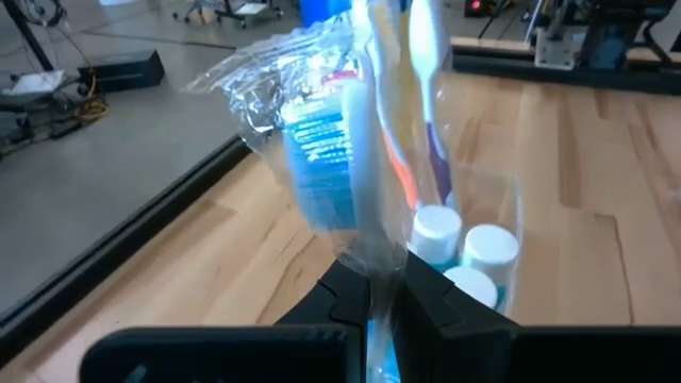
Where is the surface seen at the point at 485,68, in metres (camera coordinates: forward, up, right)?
(0.525, 0.194, 0.218)

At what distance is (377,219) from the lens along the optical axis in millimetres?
79

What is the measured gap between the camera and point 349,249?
0.273ft

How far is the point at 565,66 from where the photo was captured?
0.481 m

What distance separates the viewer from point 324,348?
0.035m

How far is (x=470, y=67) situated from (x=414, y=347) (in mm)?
550

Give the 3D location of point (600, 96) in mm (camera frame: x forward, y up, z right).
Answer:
(478, 139, 360)

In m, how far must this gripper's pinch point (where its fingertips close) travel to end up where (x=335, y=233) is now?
0.031

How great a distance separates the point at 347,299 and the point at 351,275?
12mm

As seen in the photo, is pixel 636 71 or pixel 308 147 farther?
pixel 636 71

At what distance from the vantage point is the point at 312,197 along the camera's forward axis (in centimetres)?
8.0

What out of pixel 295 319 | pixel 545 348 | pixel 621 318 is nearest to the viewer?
pixel 545 348

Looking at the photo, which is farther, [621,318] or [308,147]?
[621,318]

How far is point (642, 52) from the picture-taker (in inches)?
18.98

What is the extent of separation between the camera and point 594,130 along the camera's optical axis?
41.1 cm

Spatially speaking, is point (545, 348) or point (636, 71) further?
point (636, 71)

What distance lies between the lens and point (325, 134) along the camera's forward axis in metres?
0.074

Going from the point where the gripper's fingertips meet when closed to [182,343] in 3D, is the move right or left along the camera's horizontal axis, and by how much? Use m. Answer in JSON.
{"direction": "left", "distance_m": 0.027}

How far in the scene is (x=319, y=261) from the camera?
0.932ft

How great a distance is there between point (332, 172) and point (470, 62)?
535 millimetres

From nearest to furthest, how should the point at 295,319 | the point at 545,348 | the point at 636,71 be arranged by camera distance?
the point at 545,348, the point at 295,319, the point at 636,71

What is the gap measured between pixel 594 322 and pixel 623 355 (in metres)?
0.249

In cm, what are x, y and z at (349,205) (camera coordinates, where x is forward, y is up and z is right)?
(7.9, -0.2, 0.1)

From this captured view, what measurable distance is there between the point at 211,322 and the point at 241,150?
0.697 ft

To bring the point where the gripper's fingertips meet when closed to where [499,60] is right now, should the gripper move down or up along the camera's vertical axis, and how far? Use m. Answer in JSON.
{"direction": "up", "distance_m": 0.226}

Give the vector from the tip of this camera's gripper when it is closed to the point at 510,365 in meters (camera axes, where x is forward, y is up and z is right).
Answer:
(-0.072, 0.000, 0.008)
